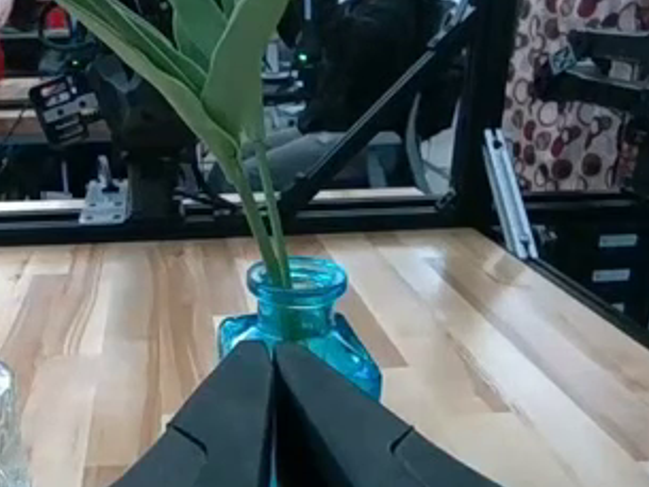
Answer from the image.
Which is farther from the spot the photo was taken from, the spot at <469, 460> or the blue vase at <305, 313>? spot at <469, 460>
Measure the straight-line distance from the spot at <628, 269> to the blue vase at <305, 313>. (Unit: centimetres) 66.5
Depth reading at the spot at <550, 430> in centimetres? 43.4
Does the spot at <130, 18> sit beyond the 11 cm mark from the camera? yes
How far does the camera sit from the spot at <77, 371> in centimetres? 46.4
